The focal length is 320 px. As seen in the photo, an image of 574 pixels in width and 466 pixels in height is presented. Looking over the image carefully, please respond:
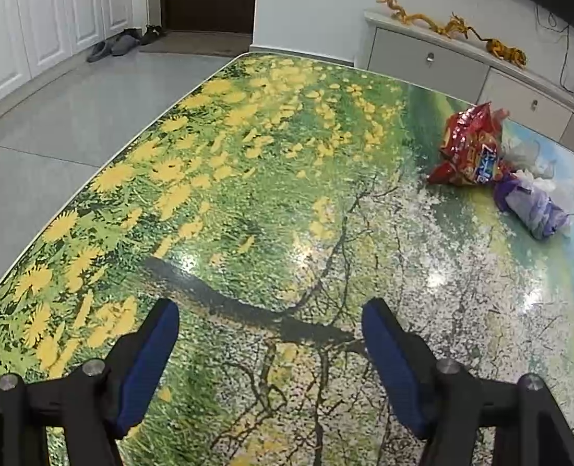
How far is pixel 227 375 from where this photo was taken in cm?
13.0

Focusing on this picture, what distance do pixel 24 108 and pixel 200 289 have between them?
1867 millimetres

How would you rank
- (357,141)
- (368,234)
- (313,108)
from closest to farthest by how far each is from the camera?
(368,234) → (357,141) → (313,108)

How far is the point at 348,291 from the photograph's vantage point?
16.7 centimetres

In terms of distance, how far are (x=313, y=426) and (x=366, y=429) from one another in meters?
0.02

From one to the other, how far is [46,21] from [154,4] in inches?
40.76

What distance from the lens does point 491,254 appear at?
195mm

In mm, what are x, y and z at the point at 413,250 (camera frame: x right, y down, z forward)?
(80, 11, 191)

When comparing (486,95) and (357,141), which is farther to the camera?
(486,95)

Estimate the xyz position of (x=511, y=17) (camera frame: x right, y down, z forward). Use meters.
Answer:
(1.233, -1.125, 1.104)

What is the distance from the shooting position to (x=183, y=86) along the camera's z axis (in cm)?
137.9

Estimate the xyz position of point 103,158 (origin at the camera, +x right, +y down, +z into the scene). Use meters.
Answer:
(-0.638, -0.255, 0.965)

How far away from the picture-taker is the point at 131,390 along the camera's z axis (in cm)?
6.7

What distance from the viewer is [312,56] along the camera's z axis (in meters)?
1.61

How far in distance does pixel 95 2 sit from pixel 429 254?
8.023 feet

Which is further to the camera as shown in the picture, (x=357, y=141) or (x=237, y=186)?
(x=357, y=141)

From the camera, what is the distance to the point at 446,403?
61 mm

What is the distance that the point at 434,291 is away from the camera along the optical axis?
17.2 cm

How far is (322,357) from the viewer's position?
0.462 feet

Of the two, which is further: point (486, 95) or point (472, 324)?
point (486, 95)

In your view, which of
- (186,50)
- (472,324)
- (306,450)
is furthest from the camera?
(186,50)

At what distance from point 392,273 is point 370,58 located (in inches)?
55.56

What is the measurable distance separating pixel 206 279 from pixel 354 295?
0.08 meters
